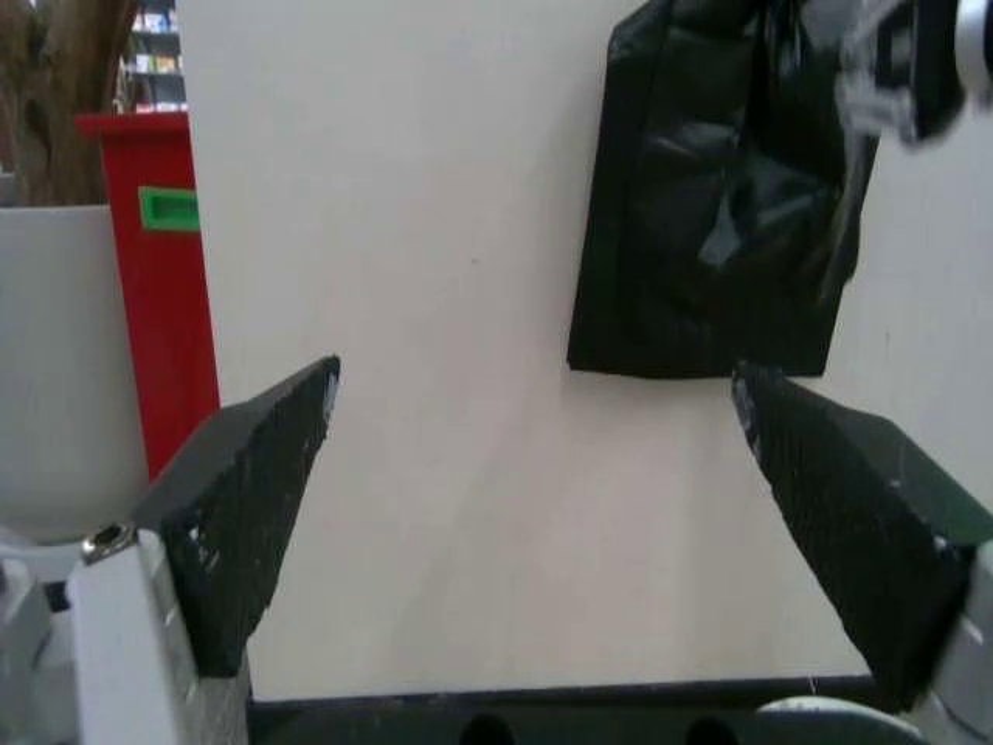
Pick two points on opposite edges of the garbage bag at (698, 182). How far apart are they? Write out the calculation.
Physical size ≈ 27.0 cm
Opposite edges: (595, 168), (861, 204)
Apparent size = √((861 - 595)² + (204 - 168)²) = 268 px
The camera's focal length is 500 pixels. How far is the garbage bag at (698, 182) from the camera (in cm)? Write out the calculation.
Distance = focal length × physical size / apparent size = 500 × 27.0 / 268 = 50.4 cm
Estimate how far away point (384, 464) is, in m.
0.580
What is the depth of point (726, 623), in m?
0.685
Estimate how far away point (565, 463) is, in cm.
60.0
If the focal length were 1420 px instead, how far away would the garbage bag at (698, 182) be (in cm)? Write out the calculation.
Distance = focal length × physical size / apparent size = 1420 × 27.0 / 268 = 143.1 cm
